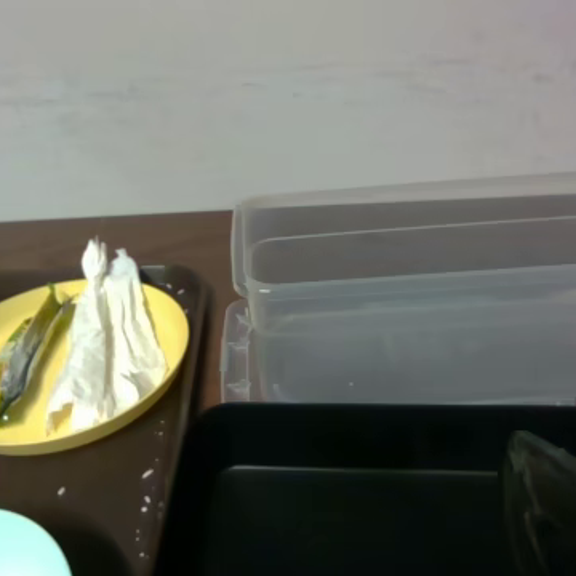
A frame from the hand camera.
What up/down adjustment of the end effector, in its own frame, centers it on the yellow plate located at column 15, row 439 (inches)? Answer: 5.8 in down
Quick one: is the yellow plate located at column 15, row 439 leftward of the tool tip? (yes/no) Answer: yes
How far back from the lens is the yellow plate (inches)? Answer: 12.6 in
